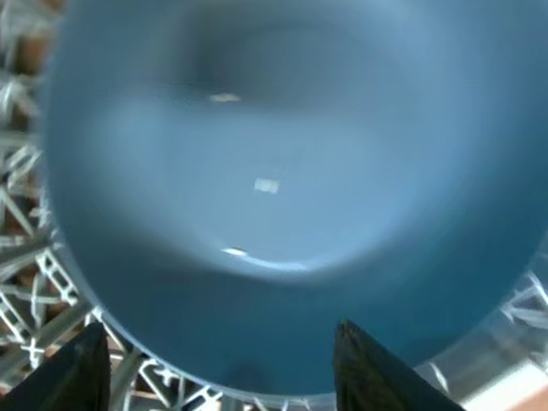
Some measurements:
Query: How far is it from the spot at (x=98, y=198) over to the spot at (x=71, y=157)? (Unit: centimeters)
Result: around 2.2 cm
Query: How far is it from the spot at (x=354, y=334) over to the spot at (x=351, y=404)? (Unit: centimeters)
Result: around 1.5 cm
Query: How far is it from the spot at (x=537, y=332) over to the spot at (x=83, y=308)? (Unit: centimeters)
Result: around 31.2 cm
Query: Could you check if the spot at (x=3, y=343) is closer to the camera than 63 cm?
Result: yes
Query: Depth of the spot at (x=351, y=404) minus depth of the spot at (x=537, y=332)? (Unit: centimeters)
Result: around -19.9 cm
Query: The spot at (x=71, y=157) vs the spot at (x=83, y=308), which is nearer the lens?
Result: the spot at (x=71, y=157)
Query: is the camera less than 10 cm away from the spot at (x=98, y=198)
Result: no
